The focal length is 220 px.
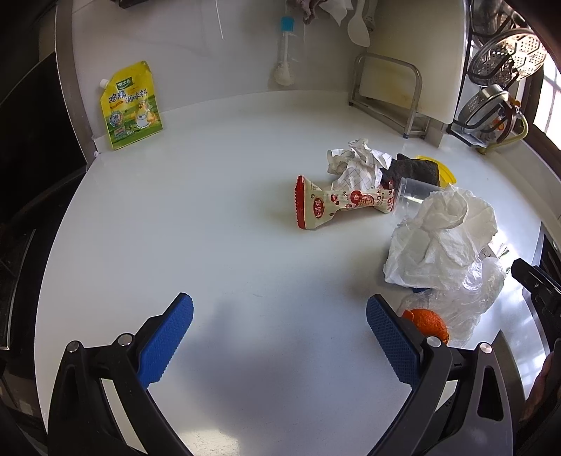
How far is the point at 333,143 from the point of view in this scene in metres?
0.323

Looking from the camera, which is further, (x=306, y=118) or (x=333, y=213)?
(x=306, y=118)

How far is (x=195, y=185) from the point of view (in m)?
0.243

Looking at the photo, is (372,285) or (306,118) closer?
(372,285)

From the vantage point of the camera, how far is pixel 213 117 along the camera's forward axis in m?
0.414

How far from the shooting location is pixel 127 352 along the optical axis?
0.182 ft

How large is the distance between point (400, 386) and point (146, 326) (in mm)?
162

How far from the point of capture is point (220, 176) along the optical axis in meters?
0.256

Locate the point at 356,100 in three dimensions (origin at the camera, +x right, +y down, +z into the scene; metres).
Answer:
(0.205, -0.364, 0.476)

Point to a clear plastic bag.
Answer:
(466, 298)

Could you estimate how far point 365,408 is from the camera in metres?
0.099

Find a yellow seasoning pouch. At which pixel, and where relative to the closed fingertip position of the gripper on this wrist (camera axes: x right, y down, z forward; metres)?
(130, 105), offset (-0.316, -0.308, 0.177)

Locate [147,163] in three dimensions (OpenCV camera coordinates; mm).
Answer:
(-215, -115, 287)

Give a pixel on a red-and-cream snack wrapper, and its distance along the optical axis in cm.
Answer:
(337,204), 17.4 cm

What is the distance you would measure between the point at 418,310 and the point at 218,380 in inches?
5.73

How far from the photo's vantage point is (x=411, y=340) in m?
0.066

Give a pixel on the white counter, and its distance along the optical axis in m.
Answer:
[209,227], 0.199 m

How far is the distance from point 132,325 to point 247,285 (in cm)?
10.4

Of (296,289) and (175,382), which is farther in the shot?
(296,289)

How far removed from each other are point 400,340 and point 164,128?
0.516 metres

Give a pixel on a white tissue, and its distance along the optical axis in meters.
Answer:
(441, 238), 0.130 meters

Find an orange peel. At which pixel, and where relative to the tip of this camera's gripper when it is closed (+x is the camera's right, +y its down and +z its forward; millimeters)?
[426, 321], offset (99, 24, -18)

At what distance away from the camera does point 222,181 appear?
0.249 m
